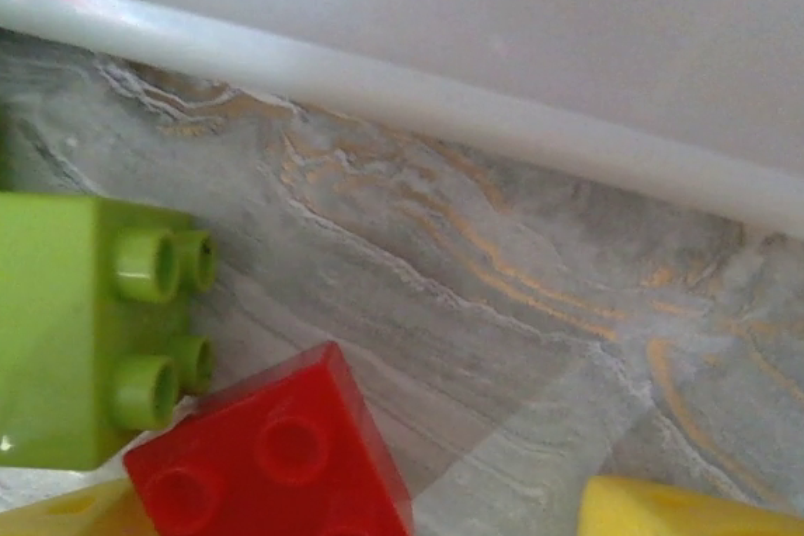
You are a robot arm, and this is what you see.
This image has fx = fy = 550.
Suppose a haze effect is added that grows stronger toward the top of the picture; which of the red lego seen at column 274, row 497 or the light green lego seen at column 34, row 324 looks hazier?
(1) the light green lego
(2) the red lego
1
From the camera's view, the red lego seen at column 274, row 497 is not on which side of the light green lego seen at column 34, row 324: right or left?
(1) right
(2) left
2
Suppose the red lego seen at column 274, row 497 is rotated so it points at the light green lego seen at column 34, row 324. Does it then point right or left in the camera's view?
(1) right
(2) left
2
